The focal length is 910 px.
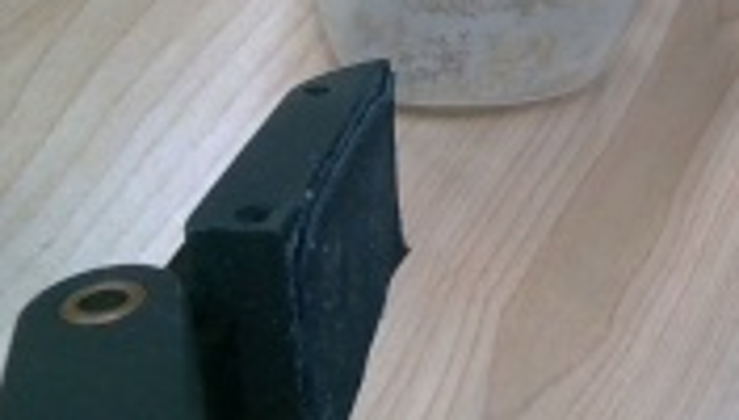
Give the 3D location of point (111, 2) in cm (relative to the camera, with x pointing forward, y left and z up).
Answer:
(22.4, 5.9, 4.9)

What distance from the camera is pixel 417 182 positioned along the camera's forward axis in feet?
0.693

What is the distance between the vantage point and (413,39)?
7.86 inches

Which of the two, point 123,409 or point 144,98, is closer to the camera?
point 123,409

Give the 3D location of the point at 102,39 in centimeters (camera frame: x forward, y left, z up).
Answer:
(22.0, 5.9, 3.9)

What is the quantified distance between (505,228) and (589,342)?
0.104 feet

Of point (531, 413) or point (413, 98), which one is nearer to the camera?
point (531, 413)

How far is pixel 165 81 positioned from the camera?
0.217 meters

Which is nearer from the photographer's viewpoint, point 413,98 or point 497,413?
point 497,413

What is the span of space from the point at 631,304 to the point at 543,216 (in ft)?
0.094

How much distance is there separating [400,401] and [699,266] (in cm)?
7.6

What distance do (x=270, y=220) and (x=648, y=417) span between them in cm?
14.3

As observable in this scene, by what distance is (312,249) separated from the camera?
0.078 meters

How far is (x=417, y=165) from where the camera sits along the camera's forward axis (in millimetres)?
213

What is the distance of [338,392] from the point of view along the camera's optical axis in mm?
87

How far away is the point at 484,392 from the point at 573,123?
7.0cm

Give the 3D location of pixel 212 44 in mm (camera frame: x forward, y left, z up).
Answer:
(222, 36, 39)

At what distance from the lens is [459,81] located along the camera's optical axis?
209 millimetres

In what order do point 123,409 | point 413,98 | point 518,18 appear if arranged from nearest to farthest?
point 123,409 < point 518,18 < point 413,98

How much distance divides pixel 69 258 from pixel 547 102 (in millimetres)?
111

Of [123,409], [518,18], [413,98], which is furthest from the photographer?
[413,98]

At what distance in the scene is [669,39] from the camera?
23.4cm

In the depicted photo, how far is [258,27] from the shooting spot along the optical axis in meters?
0.224
